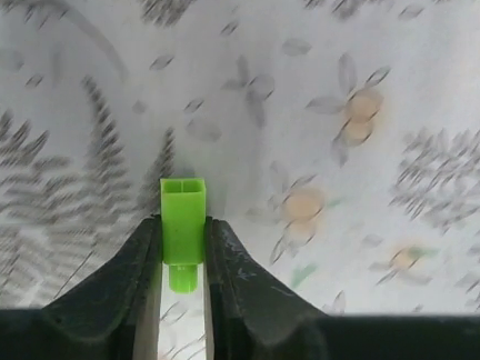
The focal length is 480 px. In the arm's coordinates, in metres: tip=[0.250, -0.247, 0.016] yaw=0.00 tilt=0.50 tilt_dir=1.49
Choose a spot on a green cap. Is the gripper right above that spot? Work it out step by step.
Green cap: pixel (181, 190)
Spot straight below the gripper: (188, 230)
Gap right in the picture ≈ -0.002 m
Gap up in the picture ≈ 0.013 m
Picture right, in the arm's axes = (cos(yaw), sin(yaw)) = (cos(0.00), sin(0.00)) = (1.000, 0.000)
Picture up, in the arm's axes = (-sin(yaw), cos(yaw)) = (0.000, 1.000)
Move = gap right * picture right + gap up * picture up = -0.002 * (1.000, 0.000) + 0.013 * (0.000, 1.000) = (-0.002, 0.013) m
Target = tip + move = (0.250, -0.247) + (-0.002, 0.013) = (0.248, -0.234) m
Distance to move = sqrt((-0.002)^2 + 0.013^2) = 0.013 m
Lined up (within 0.02 m)? 0.013 < 0.02, so yes
